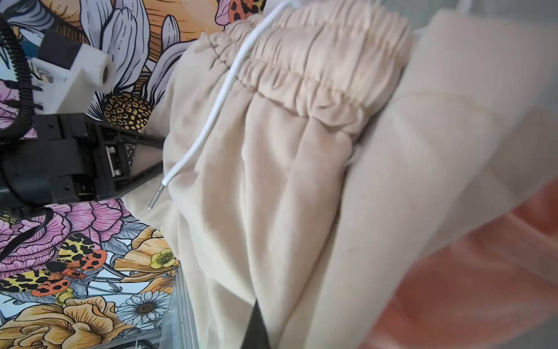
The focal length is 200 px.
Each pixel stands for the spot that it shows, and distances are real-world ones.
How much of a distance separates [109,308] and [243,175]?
23.23 inches

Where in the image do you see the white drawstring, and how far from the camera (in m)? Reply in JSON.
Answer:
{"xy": [211, 121], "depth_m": 0.121}

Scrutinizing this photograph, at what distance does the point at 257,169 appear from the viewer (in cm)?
9.0

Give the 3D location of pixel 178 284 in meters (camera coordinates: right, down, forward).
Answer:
(-0.232, 0.229, 0.477)

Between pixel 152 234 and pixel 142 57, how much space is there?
0.315 meters

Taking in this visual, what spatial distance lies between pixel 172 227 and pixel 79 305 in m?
0.430

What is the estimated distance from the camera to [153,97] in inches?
11.92

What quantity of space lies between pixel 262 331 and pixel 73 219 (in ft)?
1.428

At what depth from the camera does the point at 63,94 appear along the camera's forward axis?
0.592 feet

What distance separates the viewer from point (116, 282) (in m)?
0.437

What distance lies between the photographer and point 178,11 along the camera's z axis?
26.9cm

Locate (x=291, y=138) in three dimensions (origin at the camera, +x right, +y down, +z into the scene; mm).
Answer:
(7, -18, 83)

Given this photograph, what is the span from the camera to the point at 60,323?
0.422 meters

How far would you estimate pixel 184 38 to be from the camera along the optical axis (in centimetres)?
28.6

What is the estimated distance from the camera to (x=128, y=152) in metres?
0.213

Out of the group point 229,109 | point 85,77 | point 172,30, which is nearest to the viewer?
point 229,109

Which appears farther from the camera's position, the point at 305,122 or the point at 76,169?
the point at 76,169

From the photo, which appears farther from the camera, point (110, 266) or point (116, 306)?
point (116, 306)
